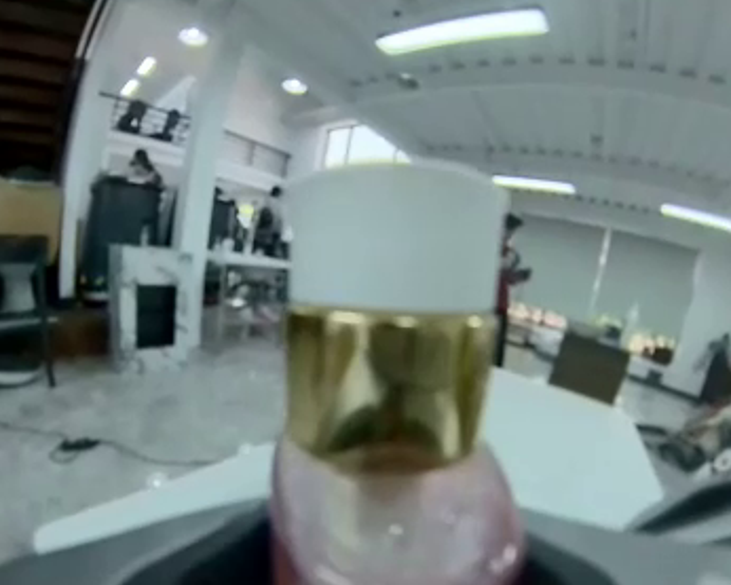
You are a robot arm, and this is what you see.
What depth would a depth sensor at the camera report for the spot at pixel (267, 395)? -> Maybe 1.88 meters.
What depth would a depth sensor at the camera report for the spot at pixel (588, 167)? -> Maybe 3.53 meters.
What depth would a depth sensor at the camera report for the spot at pixel (225, 117)? -> Maybe 2.34 meters.
